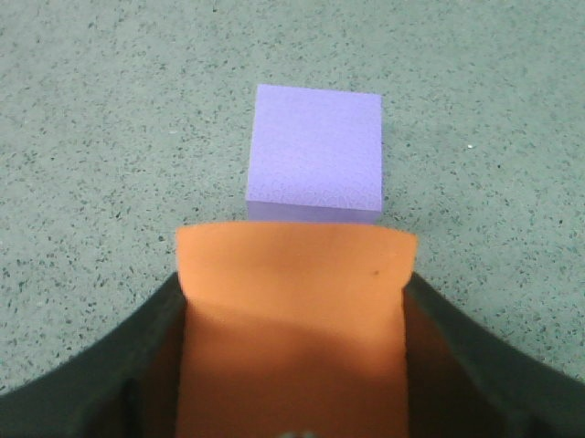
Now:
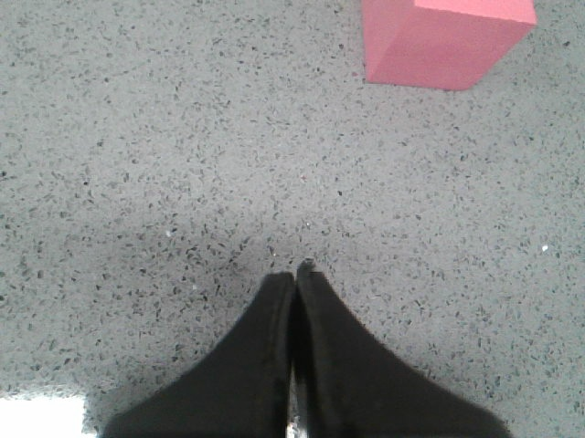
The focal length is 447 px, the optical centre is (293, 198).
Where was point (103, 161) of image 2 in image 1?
out of view
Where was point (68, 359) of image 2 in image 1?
out of view
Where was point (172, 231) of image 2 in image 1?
out of view
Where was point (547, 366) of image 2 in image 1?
out of view
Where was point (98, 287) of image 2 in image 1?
out of view
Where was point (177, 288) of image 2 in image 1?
out of view
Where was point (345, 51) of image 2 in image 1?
out of view
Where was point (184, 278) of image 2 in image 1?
out of view
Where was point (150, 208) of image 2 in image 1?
out of view
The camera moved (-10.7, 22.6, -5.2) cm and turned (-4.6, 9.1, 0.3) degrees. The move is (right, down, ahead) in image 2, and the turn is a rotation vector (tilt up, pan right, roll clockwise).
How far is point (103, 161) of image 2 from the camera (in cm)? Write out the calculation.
In image 1: out of view, so can't triangulate
Depth: about 20.3 cm
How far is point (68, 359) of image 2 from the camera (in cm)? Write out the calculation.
In image 1: out of view, so can't triangulate
Depth: about 17.7 cm
